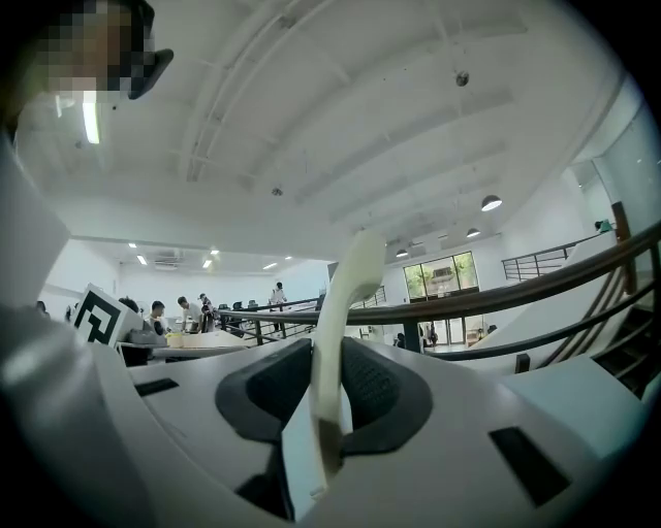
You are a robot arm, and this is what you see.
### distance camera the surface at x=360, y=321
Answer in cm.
71.7 cm

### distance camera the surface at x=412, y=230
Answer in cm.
579.5 cm

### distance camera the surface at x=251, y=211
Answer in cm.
338.8 cm

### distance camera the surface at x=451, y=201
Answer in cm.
416.0 cm

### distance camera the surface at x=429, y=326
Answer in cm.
660.9 cm

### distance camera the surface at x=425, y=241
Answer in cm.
589.5 cm

